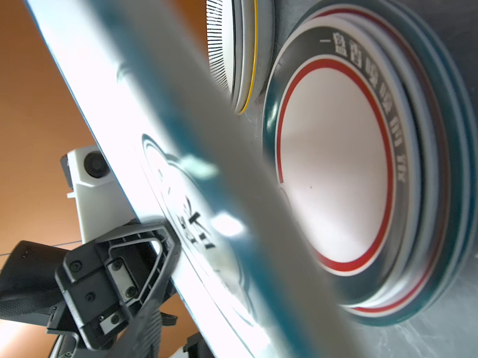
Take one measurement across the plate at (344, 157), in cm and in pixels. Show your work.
Physical size ≈ 14.8 cm
Edges: (294, 32), (396, 257)
Size in the image = sqrt((396 - 294)^2 + (257 - 32)^2) = 247 px
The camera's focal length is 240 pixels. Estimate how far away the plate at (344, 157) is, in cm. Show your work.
Distance from the camera = focal length * physical size / size in the image = 240 * 14.8 / 247 = 14.4 cm
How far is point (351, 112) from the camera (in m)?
0.14
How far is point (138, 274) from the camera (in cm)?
17.7
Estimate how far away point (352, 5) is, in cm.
12.4
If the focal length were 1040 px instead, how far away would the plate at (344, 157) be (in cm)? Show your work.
Distance from the camera = focal length * physical size / size in the image = 1040 * 14.8 / 247 = 62.3 cm
